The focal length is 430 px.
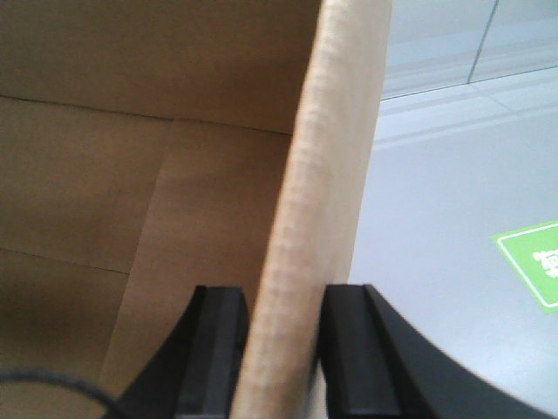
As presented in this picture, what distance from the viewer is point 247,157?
339 mm

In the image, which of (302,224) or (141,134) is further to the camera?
(141,134)

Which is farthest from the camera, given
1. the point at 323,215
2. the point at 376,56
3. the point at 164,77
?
the point at 164,77

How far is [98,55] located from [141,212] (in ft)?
0.40

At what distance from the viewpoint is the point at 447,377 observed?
0.07 meters

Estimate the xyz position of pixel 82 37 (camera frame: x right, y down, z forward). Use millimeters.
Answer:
(-122, -98, 271)

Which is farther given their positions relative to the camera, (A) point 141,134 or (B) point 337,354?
(A) point 141,134

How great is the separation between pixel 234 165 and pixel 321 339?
0.830ft

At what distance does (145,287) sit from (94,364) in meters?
0.06

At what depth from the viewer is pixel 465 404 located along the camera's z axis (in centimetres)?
6.3

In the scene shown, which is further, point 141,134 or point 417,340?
point 141,134

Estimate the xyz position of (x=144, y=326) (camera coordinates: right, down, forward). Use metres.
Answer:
(-0.097, 0.096, 0.317)

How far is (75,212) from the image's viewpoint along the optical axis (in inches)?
13.87

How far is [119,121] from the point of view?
36.1 centimetres

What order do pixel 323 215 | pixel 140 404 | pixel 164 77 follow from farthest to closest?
pixel 164 77 > pixel 323 215 > pixel 140 404

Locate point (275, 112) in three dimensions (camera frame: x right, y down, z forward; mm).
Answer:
(-1, -60, 313)

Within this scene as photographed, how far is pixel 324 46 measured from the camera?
10.0 centimetres

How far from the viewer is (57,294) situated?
334 millimetres

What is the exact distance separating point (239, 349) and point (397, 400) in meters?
0.03

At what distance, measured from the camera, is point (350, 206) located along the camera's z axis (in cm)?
15.7

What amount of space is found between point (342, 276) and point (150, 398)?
0.317 feet

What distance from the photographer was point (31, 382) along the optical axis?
307 mm

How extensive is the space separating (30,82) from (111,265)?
6.07 inches
